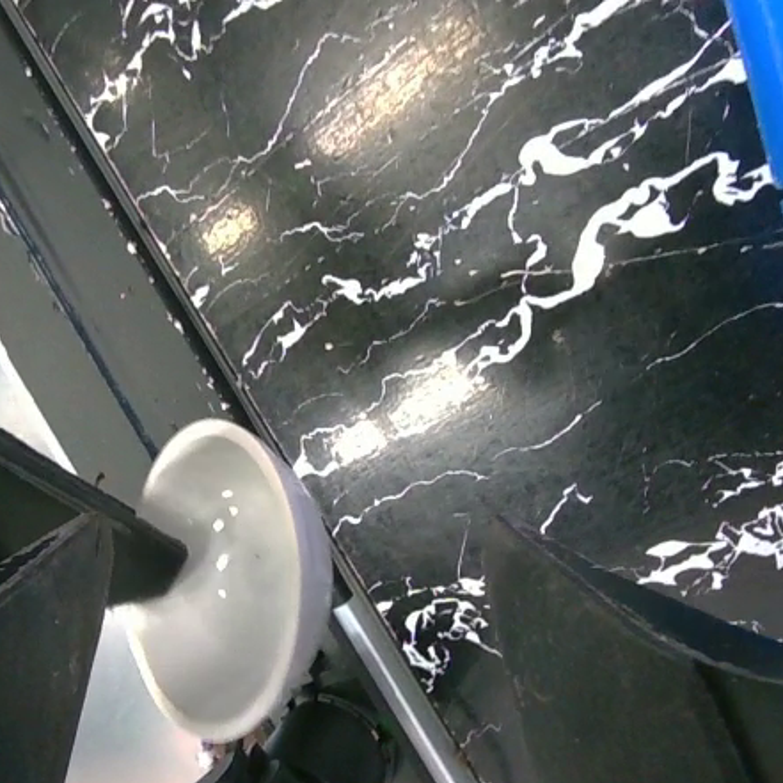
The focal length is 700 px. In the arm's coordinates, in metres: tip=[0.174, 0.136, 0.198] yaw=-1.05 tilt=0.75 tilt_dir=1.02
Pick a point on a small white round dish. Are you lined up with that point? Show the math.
Small white round dish: at (245, 622)
Where the gripper would land, going straight down: (295, 524)
Error right in the image ~ -0.004 m
Error up in the image ~ -0.015 m
Image right, in the arm's axes = (cos(yaw), sin(yaw)) = (cos(-1.05), sin(-1.05)) = (0.498, -0.867)
Image up, in the arm's axes = (-sin(yaw), cos(yaw)) = (0.867, 0.498)
Move = error right * image right + error up * image up = -0.004 * (0.498, -0.867) + (-0.015) * (0.867, 0.498) = (-0.015, -0.004) m
Goal = tip + move = (0.174, 0.136) + (-0.015, -0.004) = (0.159, 0.132) m
Length of the move = sqrt((-0.015)**2 + (-0.004)**2) = 0.016 m
Lined up (within 0.02 m)? 0.016 < 0.02, so yes
